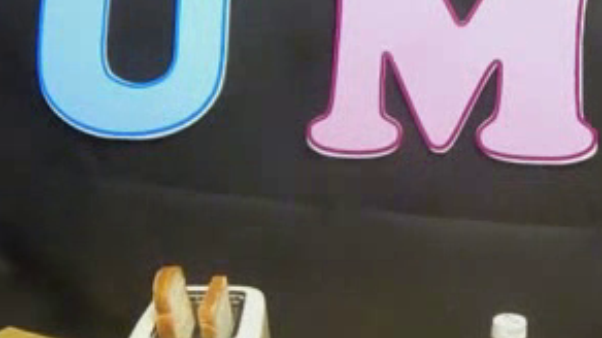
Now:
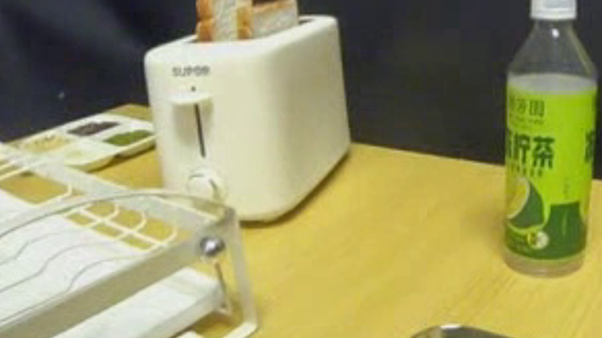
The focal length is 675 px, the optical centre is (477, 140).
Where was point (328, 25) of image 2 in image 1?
[260, 300]
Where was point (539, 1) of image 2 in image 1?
[497, 325]
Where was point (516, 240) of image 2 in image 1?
out of view
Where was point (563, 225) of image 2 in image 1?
out of view
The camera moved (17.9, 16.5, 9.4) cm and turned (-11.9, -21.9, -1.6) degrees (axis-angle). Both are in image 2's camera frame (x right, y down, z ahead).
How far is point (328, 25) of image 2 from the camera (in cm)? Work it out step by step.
Same point in image 1: (260, 300)
Lens distortion: too large to triangulate
Estimated depth ≈ 62.2 cm
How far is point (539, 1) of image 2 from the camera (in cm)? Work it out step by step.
Same point in image 1: (497, 325)
Lens distortion: too large to triangulate
Estimated depth ≈ 41.5 cm
